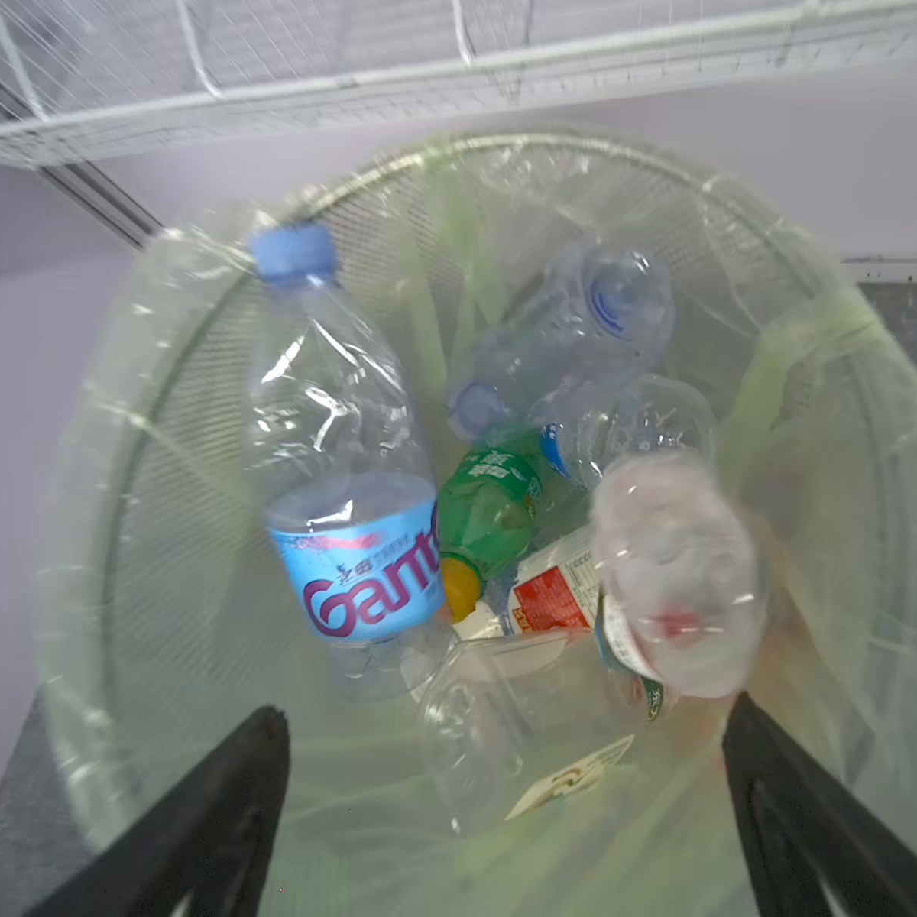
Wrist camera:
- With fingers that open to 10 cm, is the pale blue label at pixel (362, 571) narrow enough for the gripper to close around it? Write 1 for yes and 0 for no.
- 1
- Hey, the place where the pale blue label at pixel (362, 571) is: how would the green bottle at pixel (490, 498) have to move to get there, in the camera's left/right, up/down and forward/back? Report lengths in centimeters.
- 4.9 cm to the left, 1.8 cm down, 8.8 cm back
